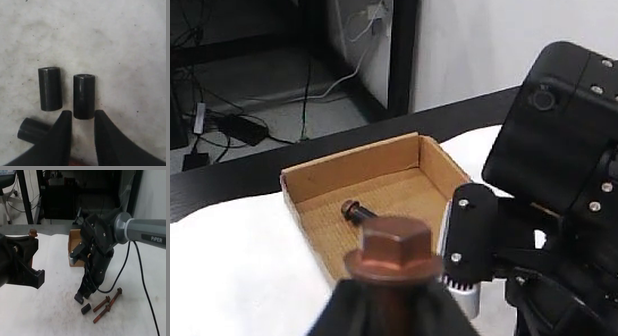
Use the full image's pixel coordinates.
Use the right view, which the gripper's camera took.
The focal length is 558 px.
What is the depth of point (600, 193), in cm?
25.7
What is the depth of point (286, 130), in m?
1.802
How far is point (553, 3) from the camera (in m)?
1.015
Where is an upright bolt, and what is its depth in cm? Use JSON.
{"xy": [390, 252], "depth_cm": 10.3}
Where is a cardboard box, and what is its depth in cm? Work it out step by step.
Position in the image: (314, 178)
Edges: (301, 230), (465, 173)
Size in pixels = sqrt((465 - 301)**2 + (230 - 173)**2) = 174 px
True size ~ 16.4 cm
Distance from the camera = focal length * true size / size in pixels = 558 * 16.4 / 174 = 52.6 cm
